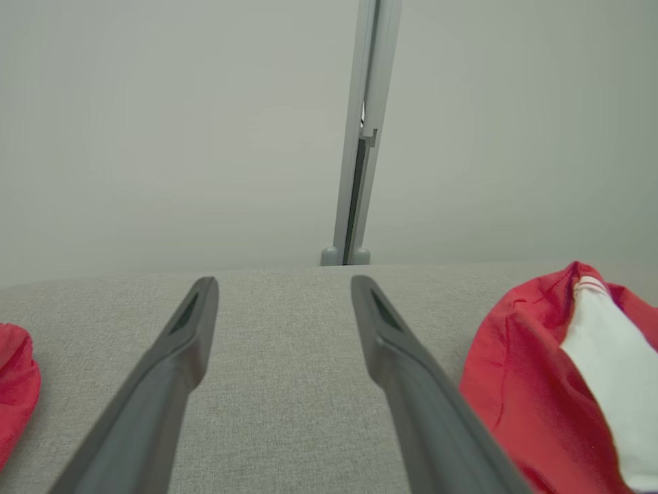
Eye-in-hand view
What is the distance between the spot at pixel (144, 330) and the spot at pixel (637, 372), measured point to point, in cm? Reply in plain English.
Answer: As the crow flies, the spot at pixel (144, 330) to the spot at pixel (637, 372) is 36.8 centimetres.
What's the distance from my viewpoint to the spot at pixel (192, 213), in cm? Reply in plain English.
Answer: Along the camera's viewing axis, the spot at pixel (192, 213) is 69.6 centimetres out.
Is the spot at pixel (416, 97) or the spot at pixel (144, 330) the nearer one? Reply in plain English.
Answer: Of the spot at pixel (144, 330) and the spot at pixel (416, 97), the one nearer the lens is the spot at pixel (144, 330).
Could you estimate how far the spot at pixel (501, 92) is from the camera, in cm? Reply in plain English.
Answer: The range from the camera to the spot at pixel (501, 92) is 71.1 centimetres.
